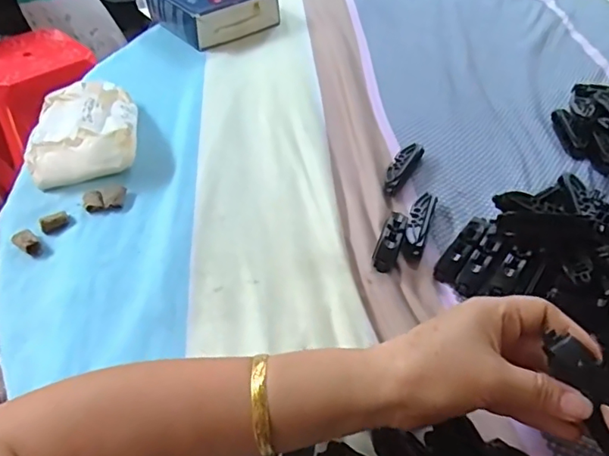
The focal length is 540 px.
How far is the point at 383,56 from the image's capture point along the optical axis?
725 mm

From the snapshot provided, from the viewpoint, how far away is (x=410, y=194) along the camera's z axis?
51.9 cm

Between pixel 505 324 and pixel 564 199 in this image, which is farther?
pixel 564 199

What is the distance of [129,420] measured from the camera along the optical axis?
27.9 cm

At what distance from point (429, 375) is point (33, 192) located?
43.2cm

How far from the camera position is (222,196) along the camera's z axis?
0.510 metres

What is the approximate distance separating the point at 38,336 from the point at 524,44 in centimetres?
71.0

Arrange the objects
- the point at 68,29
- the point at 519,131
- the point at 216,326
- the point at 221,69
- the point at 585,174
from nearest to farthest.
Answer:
the point at 216,326, the point at 585,174, the point at 519,131, the point at 221,69, the point at 68,29

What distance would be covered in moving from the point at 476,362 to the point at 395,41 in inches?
23.16

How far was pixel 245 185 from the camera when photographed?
0.524 metres

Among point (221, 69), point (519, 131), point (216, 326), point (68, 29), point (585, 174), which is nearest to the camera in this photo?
point (216, 326)

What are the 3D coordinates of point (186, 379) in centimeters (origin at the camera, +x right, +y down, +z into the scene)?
(-6.4, 8.2, 29.0)

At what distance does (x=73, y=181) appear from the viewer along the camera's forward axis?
1.718ft

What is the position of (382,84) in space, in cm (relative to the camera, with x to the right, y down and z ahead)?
(9.8, -18.1, 67.4)

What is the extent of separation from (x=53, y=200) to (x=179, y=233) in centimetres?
14.1

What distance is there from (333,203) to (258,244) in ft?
0.278

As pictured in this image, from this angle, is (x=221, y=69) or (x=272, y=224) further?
(x=221, y=69)

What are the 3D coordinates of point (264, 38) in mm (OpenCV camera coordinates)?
(-57, -271, 763)

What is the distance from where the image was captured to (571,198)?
48.5 centimetres

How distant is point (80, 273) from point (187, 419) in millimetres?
216

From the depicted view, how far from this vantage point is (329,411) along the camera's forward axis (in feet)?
0.917

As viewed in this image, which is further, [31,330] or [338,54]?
[338,54]

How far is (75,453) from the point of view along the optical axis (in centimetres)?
27.5
